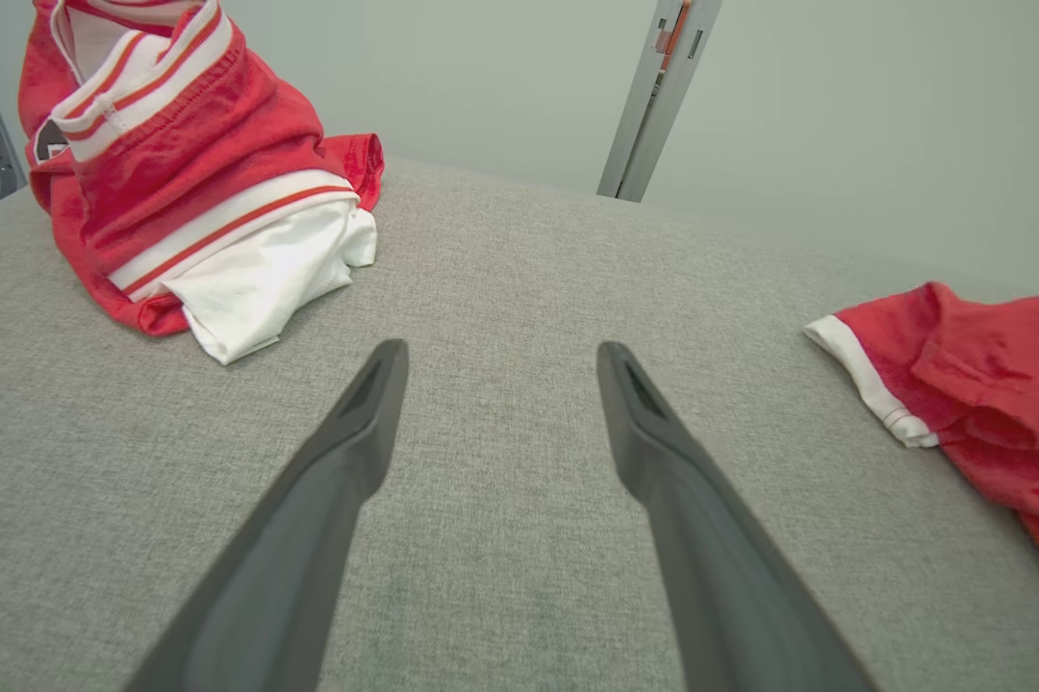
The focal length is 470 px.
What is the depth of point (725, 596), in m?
0.057
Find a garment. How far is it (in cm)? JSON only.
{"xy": [183, 157], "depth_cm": 19.9}
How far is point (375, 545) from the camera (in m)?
0.161
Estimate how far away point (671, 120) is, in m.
0.685
